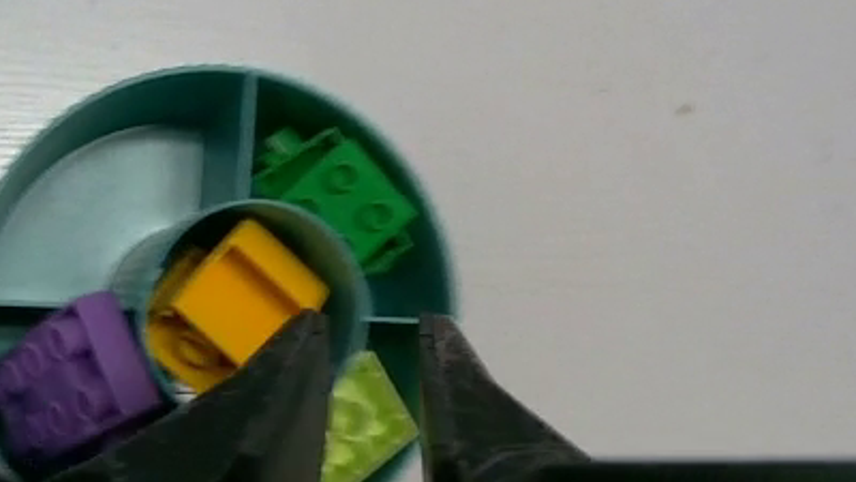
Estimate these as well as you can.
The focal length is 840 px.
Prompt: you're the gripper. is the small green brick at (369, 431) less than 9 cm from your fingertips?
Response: no

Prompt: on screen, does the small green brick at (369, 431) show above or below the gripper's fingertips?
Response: below

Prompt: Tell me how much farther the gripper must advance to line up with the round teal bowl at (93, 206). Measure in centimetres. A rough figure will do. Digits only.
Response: 13

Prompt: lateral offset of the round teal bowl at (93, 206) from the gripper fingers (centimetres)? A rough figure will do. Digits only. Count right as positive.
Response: -11

